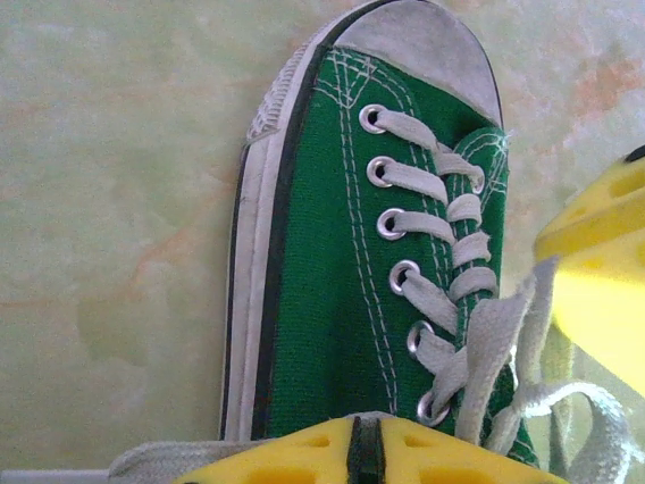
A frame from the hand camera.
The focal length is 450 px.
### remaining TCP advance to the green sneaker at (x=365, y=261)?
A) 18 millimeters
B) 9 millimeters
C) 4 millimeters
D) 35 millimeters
D

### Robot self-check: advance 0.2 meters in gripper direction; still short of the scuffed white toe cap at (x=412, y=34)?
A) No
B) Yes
A

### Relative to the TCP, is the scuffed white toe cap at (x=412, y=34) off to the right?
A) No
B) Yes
B

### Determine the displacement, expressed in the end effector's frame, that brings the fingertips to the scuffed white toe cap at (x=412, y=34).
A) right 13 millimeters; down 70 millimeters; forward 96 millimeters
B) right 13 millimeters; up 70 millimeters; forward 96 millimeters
B

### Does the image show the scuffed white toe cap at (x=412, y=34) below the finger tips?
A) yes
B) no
B

